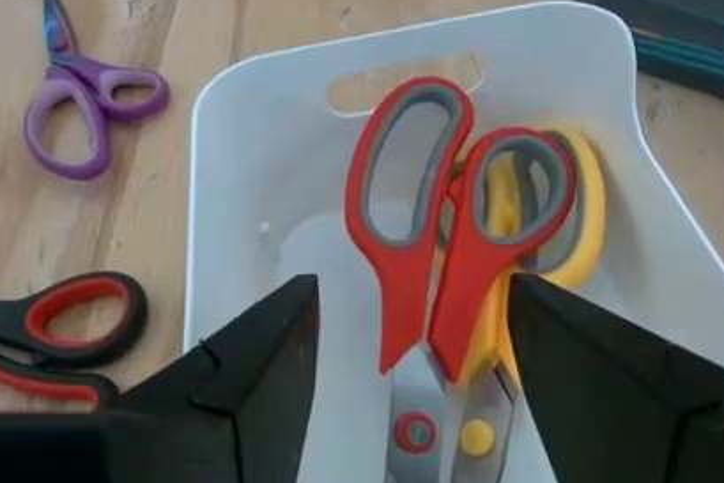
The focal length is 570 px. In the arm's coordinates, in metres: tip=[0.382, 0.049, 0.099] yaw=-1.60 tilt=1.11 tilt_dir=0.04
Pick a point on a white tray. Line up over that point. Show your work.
White tray: at (238, 142)
Where the gripper would land: (433, 461)
Offset right in the picture ≈ -0.055 m
Offset up in the picture ≈ 0.084 m
Picture right, in the arm's axes = (cos(yaw), sin(yaw)) = (cos(-1.60), sin(-1.60)) = (-0.029, -1.000)
Picture up, in the arm's axes = (-sin(yaw), cos(yaw)) = (1.000, -0.029)
Move = offset right × picture right + offset up × picture up = -0.055 × (-0.029, -1.000) + 0.084 × (1.000, -0.029) = (0.086, 0.053) m
New position = tip + move = (0.382, 0.049) + (0.086, 0.053) = (0.468, 0.102) m
Distance to move = √(0.086² + 0.053²) = 0.101 m
Lined up before moving (within 0.02 m)? 0.101 ≥ 0.02, so no
